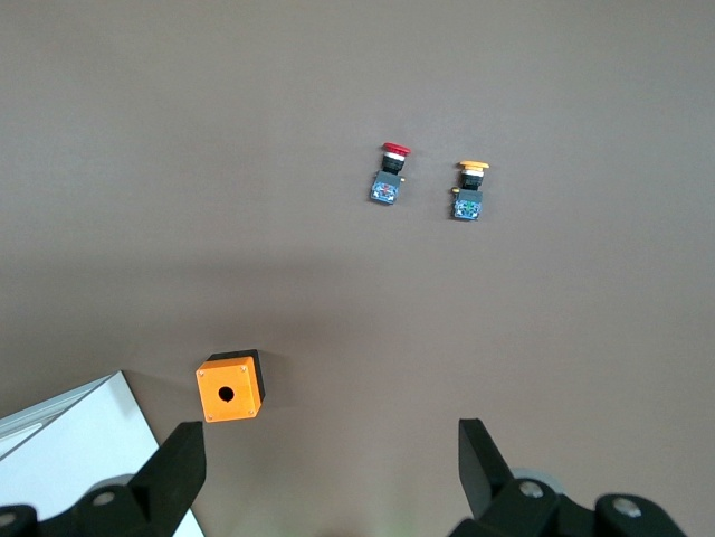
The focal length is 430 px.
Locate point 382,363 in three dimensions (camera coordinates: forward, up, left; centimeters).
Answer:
(64.4, -13.8, -3.3)

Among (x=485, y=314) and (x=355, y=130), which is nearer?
(x=355, y=130)

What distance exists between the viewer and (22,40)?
22.63 inches

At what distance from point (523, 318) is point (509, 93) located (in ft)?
1.03

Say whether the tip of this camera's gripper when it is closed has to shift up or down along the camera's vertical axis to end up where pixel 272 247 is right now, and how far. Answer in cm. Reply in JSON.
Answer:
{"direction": "up", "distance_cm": 9.2}

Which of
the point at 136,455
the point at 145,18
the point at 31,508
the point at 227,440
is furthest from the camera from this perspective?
the point at 227,440

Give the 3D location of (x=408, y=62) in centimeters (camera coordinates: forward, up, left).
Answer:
(57.4, 27.7, -6.4)

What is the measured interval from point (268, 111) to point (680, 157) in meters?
0.57

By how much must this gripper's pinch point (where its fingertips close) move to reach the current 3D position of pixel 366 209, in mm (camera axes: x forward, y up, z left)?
(444, 144, -20)

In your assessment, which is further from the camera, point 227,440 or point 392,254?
point 227,440

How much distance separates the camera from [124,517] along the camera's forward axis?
9.6 cm

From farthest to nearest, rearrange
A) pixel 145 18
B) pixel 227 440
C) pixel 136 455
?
pixel 227 440 → pixel 136 455 → pixel 145 18

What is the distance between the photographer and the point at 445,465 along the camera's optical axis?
67.1 centimetres

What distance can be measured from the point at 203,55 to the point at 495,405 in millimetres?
649

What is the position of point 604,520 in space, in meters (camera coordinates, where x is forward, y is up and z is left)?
(0.093, -0.054, -0.053)

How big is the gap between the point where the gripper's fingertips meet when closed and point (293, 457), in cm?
56.5

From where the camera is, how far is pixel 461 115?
58.5 centimetres

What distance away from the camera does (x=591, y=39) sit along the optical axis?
1.858 feet

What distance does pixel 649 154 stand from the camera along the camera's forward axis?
23.24 inches

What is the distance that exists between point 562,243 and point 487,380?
22.8cm

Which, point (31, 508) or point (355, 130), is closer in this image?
point (31, 508)

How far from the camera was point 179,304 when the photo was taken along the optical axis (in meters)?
0.63

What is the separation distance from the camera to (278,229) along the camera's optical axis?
61.3cm

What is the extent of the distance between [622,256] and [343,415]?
18.51 inches

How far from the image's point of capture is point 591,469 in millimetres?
669

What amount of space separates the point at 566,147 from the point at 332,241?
34.9 centimetres

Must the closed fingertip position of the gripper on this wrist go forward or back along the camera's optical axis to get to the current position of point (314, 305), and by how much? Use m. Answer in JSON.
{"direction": "forward", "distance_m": 0.467}
